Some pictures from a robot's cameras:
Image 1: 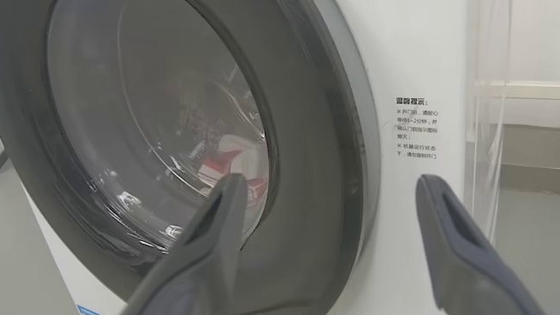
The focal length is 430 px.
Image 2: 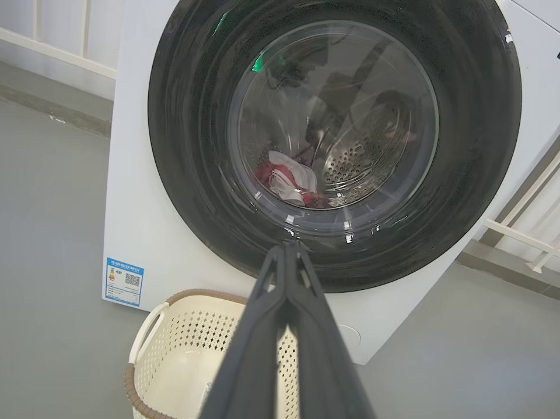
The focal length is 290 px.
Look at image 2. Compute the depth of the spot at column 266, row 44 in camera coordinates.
0.33 m
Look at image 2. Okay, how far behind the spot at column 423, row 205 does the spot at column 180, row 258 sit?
0.09 m
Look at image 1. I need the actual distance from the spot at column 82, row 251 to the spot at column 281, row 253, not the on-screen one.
0.30 m
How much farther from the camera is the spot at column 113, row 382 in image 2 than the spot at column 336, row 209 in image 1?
0.16 m
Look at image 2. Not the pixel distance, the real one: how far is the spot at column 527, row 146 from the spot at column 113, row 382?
0.71 m
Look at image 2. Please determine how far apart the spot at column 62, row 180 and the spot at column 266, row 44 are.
0.78 m
